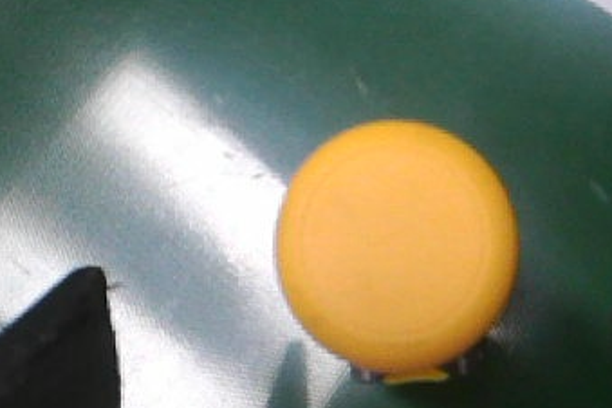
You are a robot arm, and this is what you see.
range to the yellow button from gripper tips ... 1.6 cm
